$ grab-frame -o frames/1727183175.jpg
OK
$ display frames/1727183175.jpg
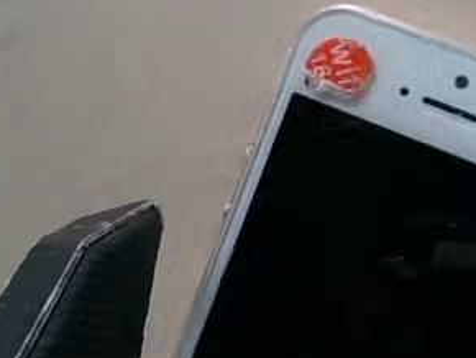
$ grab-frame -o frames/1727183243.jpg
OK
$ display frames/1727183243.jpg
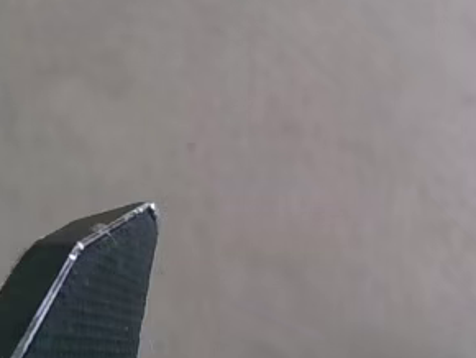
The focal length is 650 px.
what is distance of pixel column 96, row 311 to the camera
About 78 mm
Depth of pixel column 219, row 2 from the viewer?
About 167 mm
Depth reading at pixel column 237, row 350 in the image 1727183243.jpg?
About 113 mm
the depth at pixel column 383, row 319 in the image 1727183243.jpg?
About 116 mm
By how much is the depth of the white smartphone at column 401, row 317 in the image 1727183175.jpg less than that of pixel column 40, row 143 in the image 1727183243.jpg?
41 mm
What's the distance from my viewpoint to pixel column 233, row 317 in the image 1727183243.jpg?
About 117 mm
